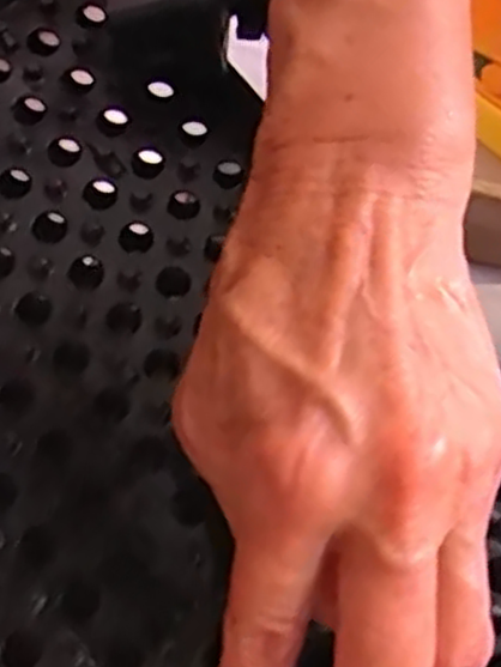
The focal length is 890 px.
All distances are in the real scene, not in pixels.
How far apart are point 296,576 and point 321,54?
4.33 inches

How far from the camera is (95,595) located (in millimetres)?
219

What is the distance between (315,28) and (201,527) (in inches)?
4.83

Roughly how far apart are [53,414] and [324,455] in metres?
0.087

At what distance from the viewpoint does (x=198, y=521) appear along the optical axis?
0.227 meters

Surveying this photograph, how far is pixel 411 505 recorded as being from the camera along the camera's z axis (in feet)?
0.553

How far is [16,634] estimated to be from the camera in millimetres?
214

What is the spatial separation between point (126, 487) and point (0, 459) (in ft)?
0.100

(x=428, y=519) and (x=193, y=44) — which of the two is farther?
(x=193, y=44)

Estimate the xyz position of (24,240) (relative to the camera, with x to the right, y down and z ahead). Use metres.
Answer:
(-0.059, -0.025, 0.240)

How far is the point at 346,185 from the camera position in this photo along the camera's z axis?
19.3 centimetres

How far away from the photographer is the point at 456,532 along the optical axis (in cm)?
17.8

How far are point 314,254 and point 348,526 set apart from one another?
0.056 m

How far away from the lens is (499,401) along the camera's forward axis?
0.628 feet

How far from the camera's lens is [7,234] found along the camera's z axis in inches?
9.46

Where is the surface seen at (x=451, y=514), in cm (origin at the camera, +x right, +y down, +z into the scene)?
(4.0, 3.5, 17.7)

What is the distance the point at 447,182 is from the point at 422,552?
0.266 feet

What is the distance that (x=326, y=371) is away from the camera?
175 millimetres

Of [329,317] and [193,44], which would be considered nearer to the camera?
[329,317]

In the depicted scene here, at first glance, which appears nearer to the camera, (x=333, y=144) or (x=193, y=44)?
(x=333, y=144)

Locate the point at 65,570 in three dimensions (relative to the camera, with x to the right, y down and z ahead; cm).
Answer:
(-4.2, 5.5, 22.0)
